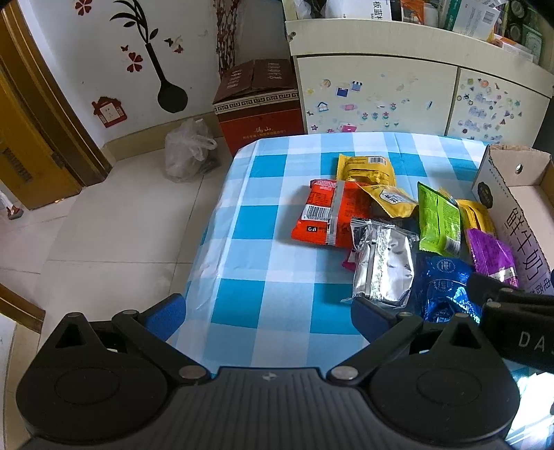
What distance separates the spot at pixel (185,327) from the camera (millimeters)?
I'd estimate 279 millimetres.

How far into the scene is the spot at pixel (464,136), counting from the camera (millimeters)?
Its depth is about 358 millimetres.

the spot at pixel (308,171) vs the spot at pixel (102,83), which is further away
Probably the spot at pixel (102,83).

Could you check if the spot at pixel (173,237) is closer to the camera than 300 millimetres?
No

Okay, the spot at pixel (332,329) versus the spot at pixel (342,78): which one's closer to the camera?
The spot at pixel (332,329).

